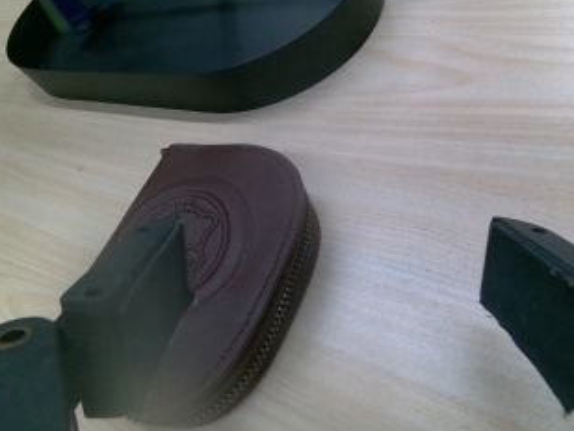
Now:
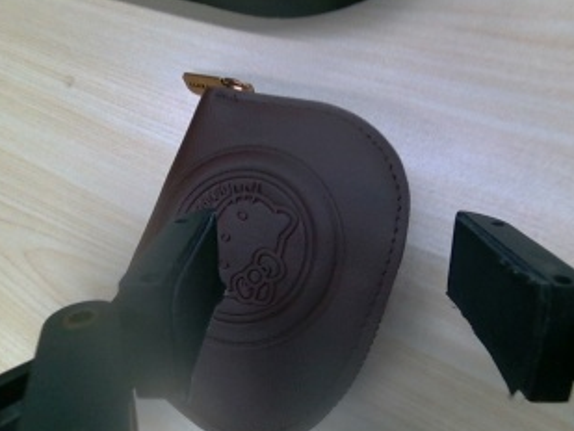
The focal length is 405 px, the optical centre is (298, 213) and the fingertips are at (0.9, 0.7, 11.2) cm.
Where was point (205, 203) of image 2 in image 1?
[151, 218]
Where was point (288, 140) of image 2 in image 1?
[220, 169]
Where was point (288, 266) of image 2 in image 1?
[206, 256]
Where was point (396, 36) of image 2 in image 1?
[316, 113]
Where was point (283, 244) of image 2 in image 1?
[204, 240]
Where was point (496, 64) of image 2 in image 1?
[387, 121]
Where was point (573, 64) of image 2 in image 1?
[441, 115]
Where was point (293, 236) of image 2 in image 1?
[213, 233]
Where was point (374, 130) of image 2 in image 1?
[283, 157]
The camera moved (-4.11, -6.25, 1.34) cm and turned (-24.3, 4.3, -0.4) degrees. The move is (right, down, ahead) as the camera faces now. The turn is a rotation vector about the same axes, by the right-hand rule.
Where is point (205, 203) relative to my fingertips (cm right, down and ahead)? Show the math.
Match in image 1: (151, 218)
Lens distortion: small
Without the rotation = (151, 218) rotated by (24.3, -4.3, 0.4) degrees = (100, 32)
Shift in y = 32 − 203 = -171 px
Pixels from centre = 32 − 213 = -181 px
Depth = (focal length × move down − pixels from centre × move ahead) / shift = (405 × (-6.25) − (-181) × 1.34) / (-171) = (-2531.25 − (-242.54)) / (-171) = -2288.71 / (-171) = 13.4 cm
Right of the camera = (x − centre x) × depth / focal length = (205 − 298) × 13.4 / 405 = -3.1 cm
Down from the camera = (y − centre y) × depth / focal length = (203 − 213) × 13.4 / 405 = -0.3 cm
From the fingertips = (right, down, depth) − fingertips = (-3.1, -0.3, 13.4) − (0.9, 0.7, 11.2) = (-4.0, -1.0, 2.2) cm
Between the fingers? no
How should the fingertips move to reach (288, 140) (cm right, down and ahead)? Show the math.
Match in image 1: (220, 169)
Lens distortion: small
Without the rotation = (220, 169) rotated by (24.3, -4.3, 0.4) degrees = (174, -29)
Shift in y = -29 − 140 = -169 px
Pixels from centre = -29 − 213 = -242 px
Depth = (focal length × move down − pixels from centre × move ahead) / shift = (405 × (-6.25) − (-242) × 1.34) / (-169) = (-2531.25 − (-324.28)) / (-169) = -2206.97 / (-169) = 13.1 cm
Right of the camera = (x − centre x) × depth / focal length = (288 − 298) × 13.1 / 405 = -0.3 cm
Down from the camera = (y − centre y) × depth / focal length = (140 − 213) × 13.1 / 405 = -2.4 cm
From the fingertips = (right, down, depth) − fingertips = (-0.3, -2.4, 13.1) − (0.9, 0.7, 11.2) = (-1.2, -3.1, 1.9) cm
Between the fingers? no
